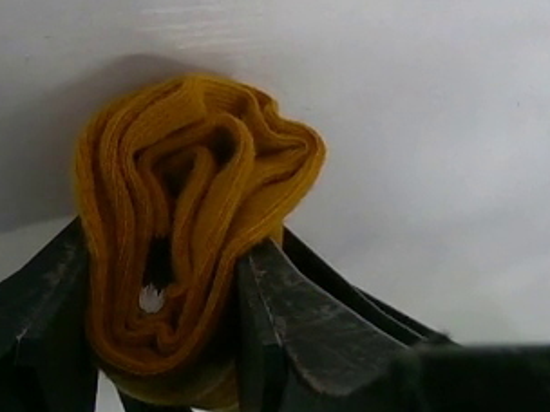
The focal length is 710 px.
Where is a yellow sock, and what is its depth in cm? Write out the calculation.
Location: (192, 223)
Edge pixels: (117, 386), (227, 78)
Apparent size = √((227 - 117)² + (386 - 78)²) = 327 px
Actual size ≈ 6.3 cm
Depth = focal length × actual size / apparent size = 710 × 6.3 / 327 = 13.7 cm
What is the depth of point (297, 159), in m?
0.145
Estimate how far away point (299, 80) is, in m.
0.169
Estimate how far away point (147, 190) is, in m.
0.135
